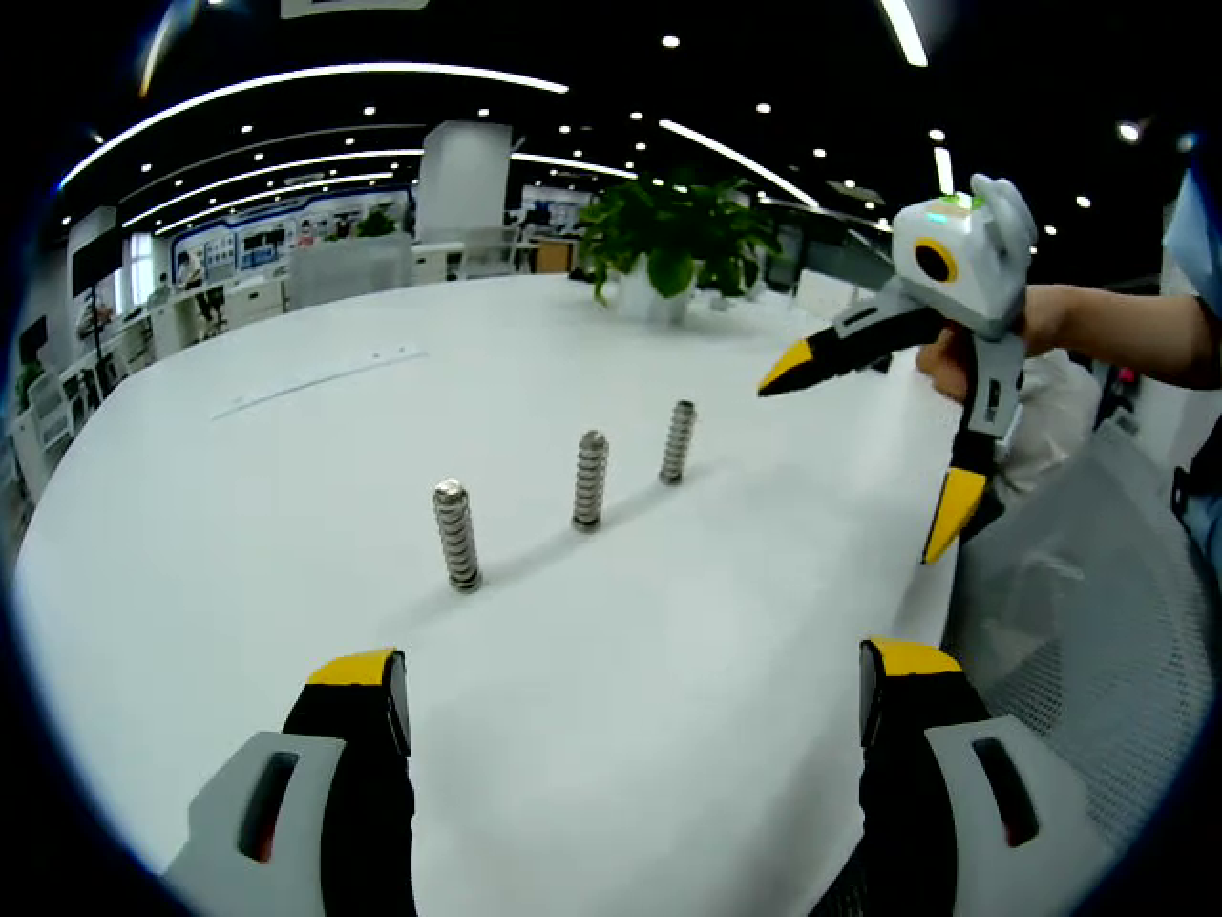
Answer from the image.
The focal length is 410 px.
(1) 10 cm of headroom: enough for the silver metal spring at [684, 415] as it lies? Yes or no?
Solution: Yes.
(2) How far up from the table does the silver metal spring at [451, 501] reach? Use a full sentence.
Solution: In this pose, the height of the silver metal spring at [451, 501] is 5.9 cm.
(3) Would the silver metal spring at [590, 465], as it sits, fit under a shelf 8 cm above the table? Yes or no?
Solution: Yes.
